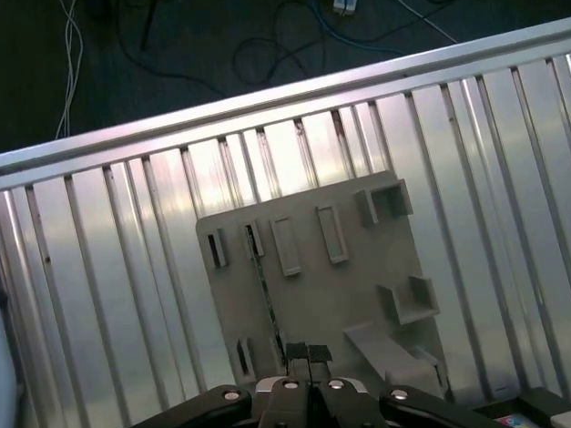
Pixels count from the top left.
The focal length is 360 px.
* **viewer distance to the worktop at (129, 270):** 14 inches.
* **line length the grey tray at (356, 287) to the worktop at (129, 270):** 9 inches.
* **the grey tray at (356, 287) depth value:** 14 inches.
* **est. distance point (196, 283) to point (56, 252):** 6 inches.
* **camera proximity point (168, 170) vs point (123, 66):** Point (168, 170).
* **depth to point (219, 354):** 14 inches.
